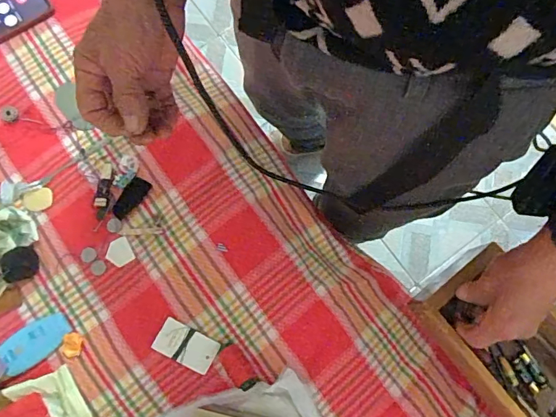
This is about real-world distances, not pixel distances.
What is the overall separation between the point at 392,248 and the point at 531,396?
70.7 cm

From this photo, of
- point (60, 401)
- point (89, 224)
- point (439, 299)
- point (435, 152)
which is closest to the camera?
point (435, 152)

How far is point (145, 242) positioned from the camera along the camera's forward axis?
1.874ft

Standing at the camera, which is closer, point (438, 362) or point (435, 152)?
point (435, 152)

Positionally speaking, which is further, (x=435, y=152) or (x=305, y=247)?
(x=305, y=247)

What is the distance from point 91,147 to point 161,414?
1.133 feet

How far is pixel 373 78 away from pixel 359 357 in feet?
1.130

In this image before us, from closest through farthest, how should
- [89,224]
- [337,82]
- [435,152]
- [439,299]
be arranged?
[337,82] < [435,152] < [439,299] < [89,224]

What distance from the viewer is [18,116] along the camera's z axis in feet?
2.034

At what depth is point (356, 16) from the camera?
8.39 inches

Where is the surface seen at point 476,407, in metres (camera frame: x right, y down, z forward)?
(0.239, 0.239, 0.531)

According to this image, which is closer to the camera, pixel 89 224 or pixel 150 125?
pixel 150 125

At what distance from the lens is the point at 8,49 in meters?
0.635

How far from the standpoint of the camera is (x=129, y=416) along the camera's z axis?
0.536 m

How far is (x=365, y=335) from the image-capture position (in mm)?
548

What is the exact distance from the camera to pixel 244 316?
1.793ft

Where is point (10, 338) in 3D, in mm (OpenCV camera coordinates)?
(-316, 155, 546)

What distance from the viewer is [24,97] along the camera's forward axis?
0.624 metres

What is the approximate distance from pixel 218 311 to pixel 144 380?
0.383 ft

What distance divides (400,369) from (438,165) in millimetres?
271

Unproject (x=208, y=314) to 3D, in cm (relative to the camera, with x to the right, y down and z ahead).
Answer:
(-8.4, 12.7, 54.6)

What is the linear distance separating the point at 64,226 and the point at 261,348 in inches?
11.49

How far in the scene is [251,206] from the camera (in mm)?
581
